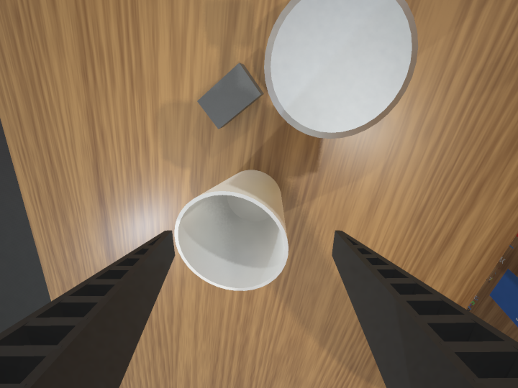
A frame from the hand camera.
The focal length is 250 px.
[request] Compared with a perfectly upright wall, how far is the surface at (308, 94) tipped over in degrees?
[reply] 90
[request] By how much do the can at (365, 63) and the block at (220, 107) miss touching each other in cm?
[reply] 2
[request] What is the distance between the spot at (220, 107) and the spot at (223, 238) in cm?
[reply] 13
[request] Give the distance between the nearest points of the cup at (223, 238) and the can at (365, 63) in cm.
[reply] 6
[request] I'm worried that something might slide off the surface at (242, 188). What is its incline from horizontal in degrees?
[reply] 82
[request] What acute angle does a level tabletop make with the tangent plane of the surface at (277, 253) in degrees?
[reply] 81
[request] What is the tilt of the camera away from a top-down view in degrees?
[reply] 25
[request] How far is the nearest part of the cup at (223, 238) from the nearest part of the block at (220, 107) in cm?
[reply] 5
